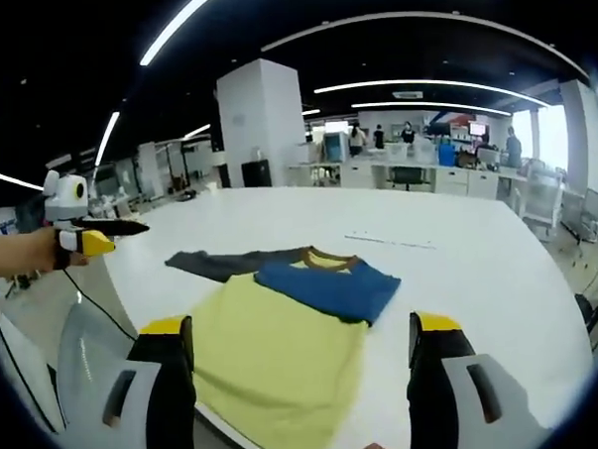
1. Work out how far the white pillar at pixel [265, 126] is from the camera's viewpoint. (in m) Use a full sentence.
The camera is separated from the white pillar at pixel [265, 126] by 2.84 meters.
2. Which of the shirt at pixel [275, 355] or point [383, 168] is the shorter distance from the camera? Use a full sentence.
In the depth comparison of the shirt at pixel [275, 355] and point [383, 168], the closer one is the shirt at pixel [275, 355].
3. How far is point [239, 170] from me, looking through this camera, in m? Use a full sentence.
Along the camera's viewing axis, point [239, 170] is 3.39 meters out.
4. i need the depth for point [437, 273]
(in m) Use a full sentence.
The estimated depth of point [437, 273] from the camera is 0.39 meters.
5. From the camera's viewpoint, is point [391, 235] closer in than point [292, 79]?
yes
